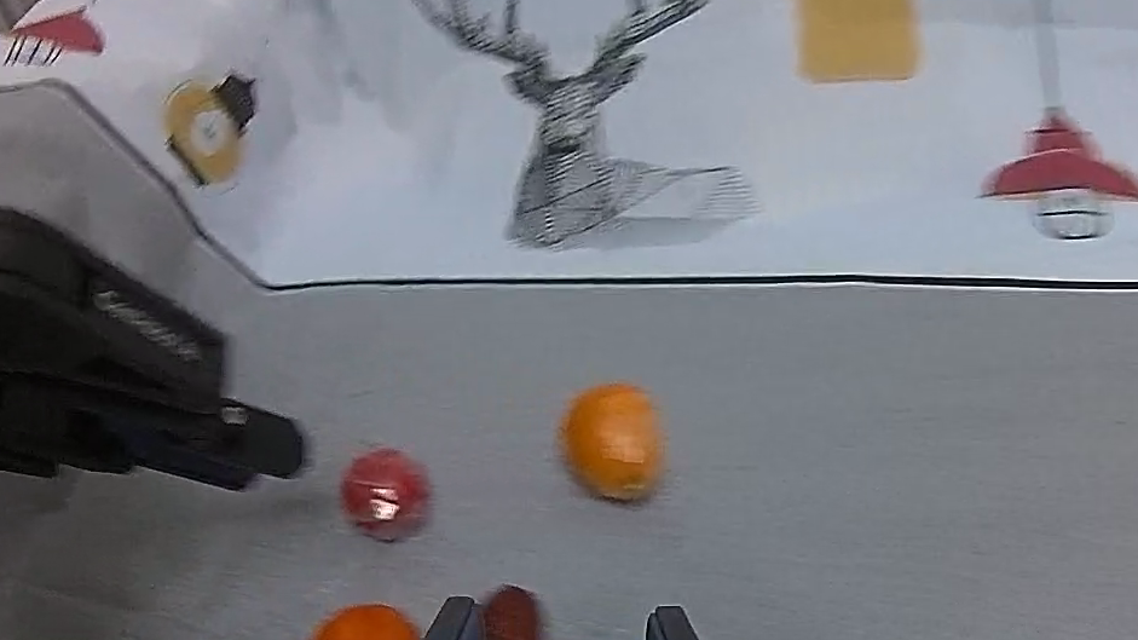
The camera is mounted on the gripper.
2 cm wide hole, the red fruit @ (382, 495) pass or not No.
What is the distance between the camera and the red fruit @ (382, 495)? 30.9 cm or so.
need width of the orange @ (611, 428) 3.4 cm wide.
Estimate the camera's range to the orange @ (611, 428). I'd estimate 30.2 cm.
